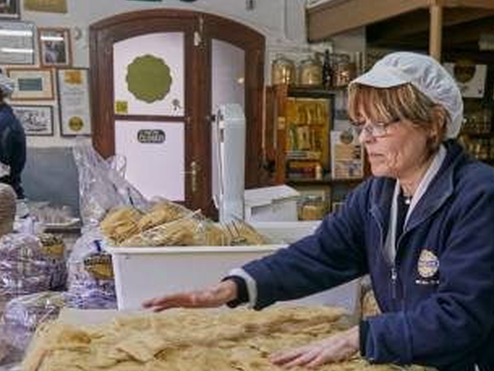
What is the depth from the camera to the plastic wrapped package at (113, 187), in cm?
286.1
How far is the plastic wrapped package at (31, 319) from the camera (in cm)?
199.9
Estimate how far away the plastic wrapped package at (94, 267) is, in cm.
225.0
